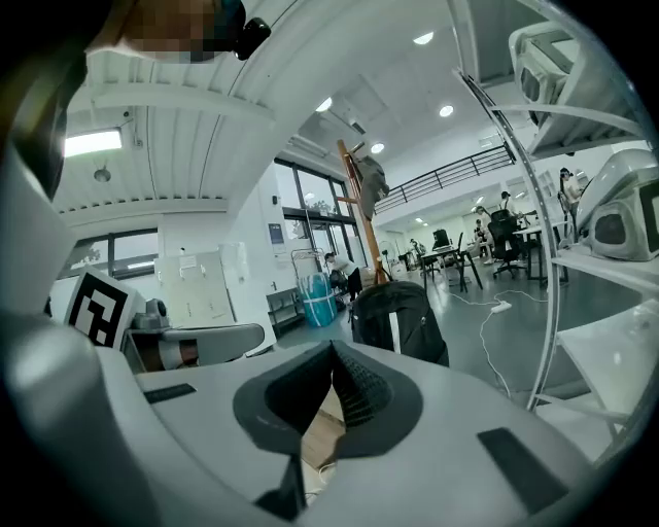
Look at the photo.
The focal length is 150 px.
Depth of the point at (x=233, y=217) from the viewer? 2.53 m.
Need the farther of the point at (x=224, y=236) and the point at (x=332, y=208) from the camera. The point at (x=332, y=208).
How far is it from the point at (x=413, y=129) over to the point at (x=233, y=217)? 6.10 m.
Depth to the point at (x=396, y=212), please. 5.74 m.
